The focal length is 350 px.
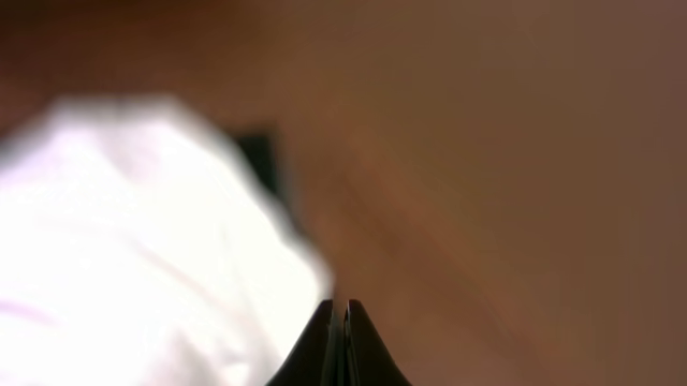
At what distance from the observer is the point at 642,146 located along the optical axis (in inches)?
13.11

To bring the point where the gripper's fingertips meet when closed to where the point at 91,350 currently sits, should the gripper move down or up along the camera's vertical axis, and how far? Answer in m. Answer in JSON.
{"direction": "down", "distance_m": 0.078}

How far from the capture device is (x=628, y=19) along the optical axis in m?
0.282

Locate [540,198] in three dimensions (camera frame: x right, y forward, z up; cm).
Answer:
(23.9, 42.1, -0.6)

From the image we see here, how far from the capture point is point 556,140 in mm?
369

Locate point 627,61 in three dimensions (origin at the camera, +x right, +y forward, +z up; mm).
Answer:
(246, 299, 115)

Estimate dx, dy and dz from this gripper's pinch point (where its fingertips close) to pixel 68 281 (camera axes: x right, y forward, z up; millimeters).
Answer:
(-203, 159, -31)

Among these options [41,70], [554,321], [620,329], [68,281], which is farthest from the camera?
[554,321]

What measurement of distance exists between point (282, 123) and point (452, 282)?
0.326 meters

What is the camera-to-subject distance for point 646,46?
287 mm

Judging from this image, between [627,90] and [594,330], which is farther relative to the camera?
[594,330]

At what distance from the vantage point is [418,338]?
433mm

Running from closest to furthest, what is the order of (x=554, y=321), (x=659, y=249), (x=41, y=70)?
(x=41, y=70), (x=659, y=249), (x=554, y=321)

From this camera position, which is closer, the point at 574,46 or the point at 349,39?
the point at 574,46

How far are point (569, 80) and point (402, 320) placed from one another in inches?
12.46

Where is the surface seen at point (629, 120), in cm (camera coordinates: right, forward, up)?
(26.9, 32.5, 6.9)

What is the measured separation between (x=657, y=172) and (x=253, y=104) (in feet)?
1.424

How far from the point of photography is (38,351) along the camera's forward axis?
23.4 cm

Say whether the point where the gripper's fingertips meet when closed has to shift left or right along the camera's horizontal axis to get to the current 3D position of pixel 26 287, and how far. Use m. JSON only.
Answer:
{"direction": "left", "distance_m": 0.222}

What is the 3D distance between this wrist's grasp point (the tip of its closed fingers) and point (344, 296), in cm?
31.0

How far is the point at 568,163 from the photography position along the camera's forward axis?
379 millimetres

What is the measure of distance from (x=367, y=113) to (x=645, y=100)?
28.9 cm

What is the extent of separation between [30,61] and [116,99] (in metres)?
0.068

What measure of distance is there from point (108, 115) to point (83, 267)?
0.144 meters

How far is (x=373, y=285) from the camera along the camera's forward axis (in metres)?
0.423

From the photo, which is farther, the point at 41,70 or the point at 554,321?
the point at 554,321

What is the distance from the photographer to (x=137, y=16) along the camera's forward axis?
374mm
